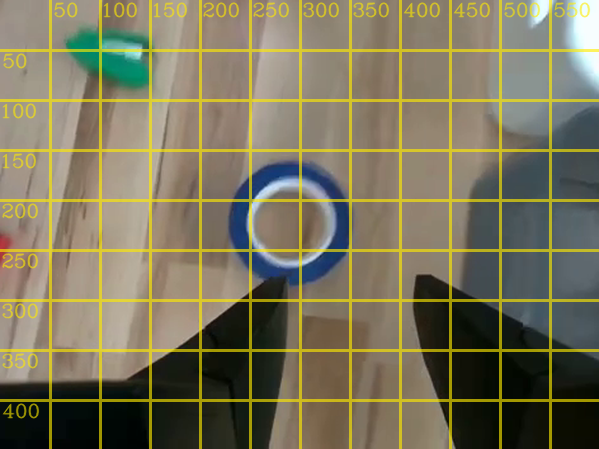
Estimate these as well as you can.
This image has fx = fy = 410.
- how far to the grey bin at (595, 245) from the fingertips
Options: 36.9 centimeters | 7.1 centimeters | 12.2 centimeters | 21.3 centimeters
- 21.3 centimeters
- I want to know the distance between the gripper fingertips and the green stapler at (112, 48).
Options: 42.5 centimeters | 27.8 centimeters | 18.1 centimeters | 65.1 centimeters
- 18.1 centimeters
